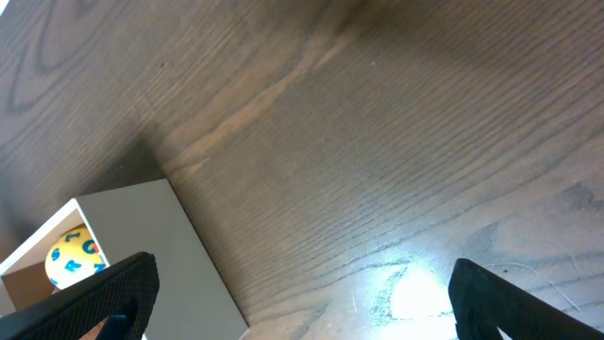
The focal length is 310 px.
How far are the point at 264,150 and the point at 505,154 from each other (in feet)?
0.646

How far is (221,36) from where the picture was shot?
0.970ft

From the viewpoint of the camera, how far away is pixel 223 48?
0.296 meters

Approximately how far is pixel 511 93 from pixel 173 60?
1.008ft

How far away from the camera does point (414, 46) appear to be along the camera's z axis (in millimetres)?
235

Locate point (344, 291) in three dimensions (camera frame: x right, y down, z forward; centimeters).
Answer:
(4.2, 11.3, 28.0)

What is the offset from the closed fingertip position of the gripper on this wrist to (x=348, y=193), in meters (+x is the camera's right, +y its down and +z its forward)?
(0.043, -0.013, 0.173)

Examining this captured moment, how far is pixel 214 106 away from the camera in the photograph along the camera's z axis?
308mm

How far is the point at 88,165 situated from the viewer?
388mm

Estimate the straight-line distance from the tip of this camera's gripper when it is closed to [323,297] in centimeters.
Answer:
21.4

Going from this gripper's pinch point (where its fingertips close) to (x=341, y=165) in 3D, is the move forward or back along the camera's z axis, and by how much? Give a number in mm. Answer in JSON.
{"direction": "forward", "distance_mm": 173}

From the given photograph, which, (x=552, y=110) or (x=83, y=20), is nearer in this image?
(x=552, y=110)

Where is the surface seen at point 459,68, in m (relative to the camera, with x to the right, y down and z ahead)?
(0.119, -0.074, 0.226)

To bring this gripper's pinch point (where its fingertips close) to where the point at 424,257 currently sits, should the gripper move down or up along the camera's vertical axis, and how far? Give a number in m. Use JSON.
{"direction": "down", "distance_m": 0.038}

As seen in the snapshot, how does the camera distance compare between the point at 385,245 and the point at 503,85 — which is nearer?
the point at 503,85

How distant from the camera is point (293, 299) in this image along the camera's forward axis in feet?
0.986

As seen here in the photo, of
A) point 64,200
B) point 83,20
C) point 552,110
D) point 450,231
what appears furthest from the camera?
point 64,200

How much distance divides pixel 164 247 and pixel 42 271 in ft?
0.603

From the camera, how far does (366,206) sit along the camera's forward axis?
26.4 centimetres

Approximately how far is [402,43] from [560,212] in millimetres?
166

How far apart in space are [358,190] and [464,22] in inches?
5.90

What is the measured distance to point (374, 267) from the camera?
267 millimetres

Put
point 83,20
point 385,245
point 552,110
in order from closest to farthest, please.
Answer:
point 552,110
point 385,245
point 83,20

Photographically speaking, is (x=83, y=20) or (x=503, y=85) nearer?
(x=503, y=85)

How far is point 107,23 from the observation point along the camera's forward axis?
348mm

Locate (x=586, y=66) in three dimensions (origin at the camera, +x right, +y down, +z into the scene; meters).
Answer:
(0.188, -0.067, 0.199)

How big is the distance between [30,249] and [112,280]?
1.010ft
